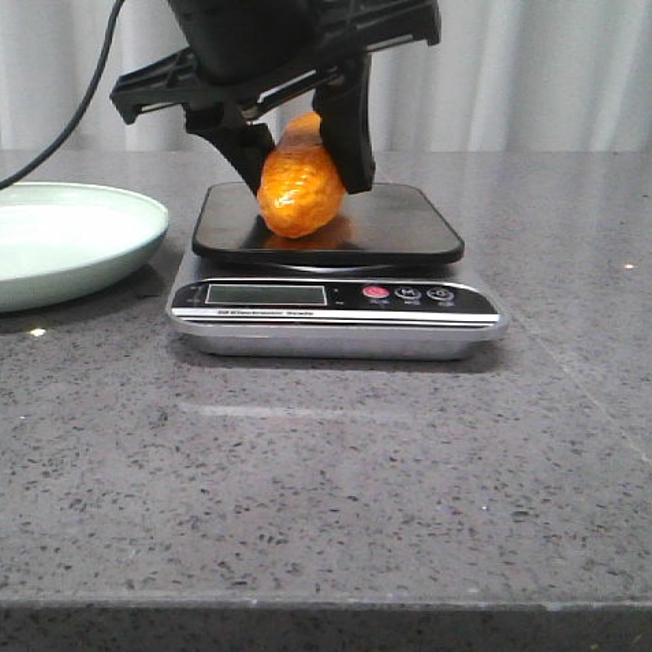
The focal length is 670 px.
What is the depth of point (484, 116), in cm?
74.5
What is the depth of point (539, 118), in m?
0.81
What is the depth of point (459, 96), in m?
0.80
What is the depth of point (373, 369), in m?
0.29
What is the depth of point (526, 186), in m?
0.85
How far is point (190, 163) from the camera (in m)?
0.84
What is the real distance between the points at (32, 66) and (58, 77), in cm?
3.4
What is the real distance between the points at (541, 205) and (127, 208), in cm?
60.7
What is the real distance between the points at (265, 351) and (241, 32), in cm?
13.6
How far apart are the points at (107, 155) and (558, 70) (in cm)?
55.0
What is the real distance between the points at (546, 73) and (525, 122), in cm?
5.9
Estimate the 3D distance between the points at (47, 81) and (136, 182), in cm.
14.7
